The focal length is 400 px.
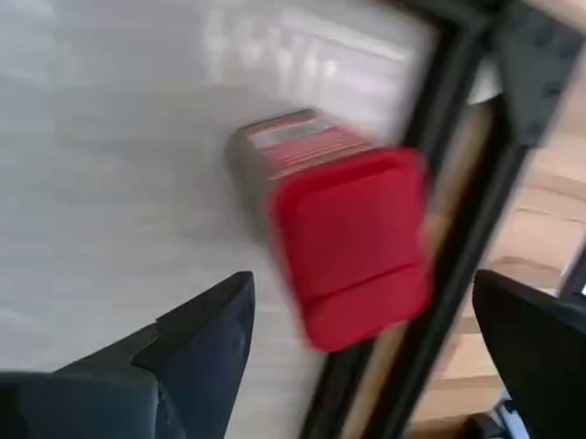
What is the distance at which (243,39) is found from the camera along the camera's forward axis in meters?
0.168

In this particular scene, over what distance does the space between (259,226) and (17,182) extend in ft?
0.329

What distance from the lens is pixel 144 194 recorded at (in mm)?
181

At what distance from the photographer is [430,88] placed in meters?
0.198

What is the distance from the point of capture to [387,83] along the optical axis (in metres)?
0.193

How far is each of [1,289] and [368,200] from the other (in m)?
0.163

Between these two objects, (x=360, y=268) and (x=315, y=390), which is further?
(x=315, y=390)

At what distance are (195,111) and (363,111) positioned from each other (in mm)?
80

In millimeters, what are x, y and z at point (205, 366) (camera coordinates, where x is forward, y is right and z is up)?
(76, -16, -28)

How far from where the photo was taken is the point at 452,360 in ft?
0.971

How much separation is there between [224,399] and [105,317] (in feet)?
0.446

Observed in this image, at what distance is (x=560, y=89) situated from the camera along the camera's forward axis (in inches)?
7.94

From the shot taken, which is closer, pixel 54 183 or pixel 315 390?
pixel 54 183

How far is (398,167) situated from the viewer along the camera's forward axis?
0.379 ft

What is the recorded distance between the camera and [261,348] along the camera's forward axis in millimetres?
236

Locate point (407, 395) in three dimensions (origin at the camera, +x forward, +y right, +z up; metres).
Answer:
(0.284, 0.084, -0.130)

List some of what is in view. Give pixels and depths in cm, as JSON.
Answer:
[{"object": "black frame rail", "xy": [448, 244], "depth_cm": 24.7}, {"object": "lone red square-capped spice", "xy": [344, 244], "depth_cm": 11.9}]

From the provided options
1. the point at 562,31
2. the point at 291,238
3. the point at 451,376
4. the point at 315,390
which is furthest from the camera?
the point at 451,376
